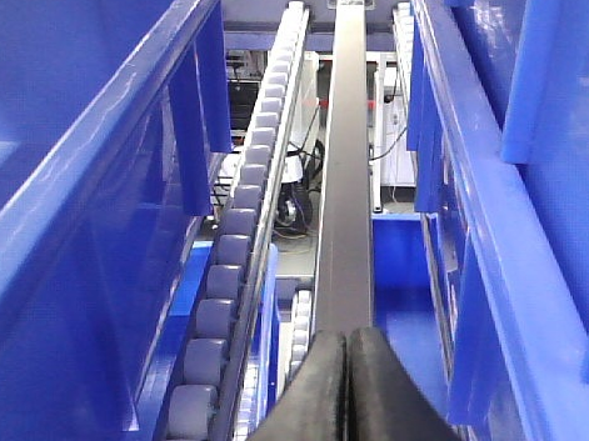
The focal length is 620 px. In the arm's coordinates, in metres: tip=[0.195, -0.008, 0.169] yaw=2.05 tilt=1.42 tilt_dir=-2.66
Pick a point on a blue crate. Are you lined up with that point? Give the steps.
Blue crate: at (580, 190)
Where the gripper would land if lowered straight down: (344, 437)
Gap right in the picture ≈ 0.065 m
Gap up in the picture ≈ 0.064 m
Picture right, in the arm's axes = (cos(yaw), sin(yaw)) = (cos(2.05), sin(2.05)) = (-0.461, 0.887)
Picture up, in the arm's axes = (-sin(yaw), cos(yaw)) = (-0.887, -0.461)
Move = gap right · picture right + gap up · picture up = 0.065 · (-0.461, 0.887) + 0.064 · (-0.887, -0.461) = (-0.087, 0.028) m
New position = tip + move = (0.195, -0.008) + (-0.087, 0.028) = (0.108, 0.020) m
Length of the move = √((-0.087)² + 0.028²) = 0.091 m
Lined up (within 0.02 m)? 0.091 ≥ 0.02, so no
